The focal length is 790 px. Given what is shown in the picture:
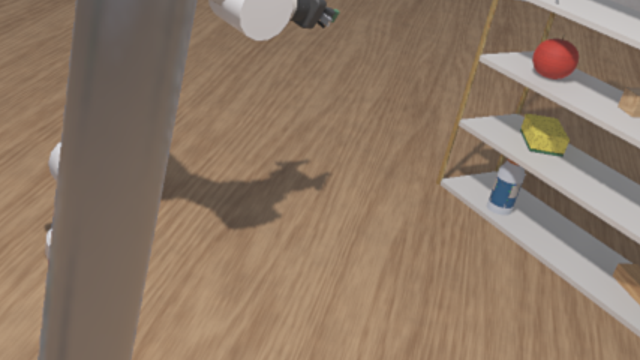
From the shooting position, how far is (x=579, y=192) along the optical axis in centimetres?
137.9

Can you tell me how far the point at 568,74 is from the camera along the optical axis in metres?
1.43

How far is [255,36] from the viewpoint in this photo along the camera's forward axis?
1030 mm

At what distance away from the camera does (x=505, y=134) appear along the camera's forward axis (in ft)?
5.06

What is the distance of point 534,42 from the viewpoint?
102.68 inches

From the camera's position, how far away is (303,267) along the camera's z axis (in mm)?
1275
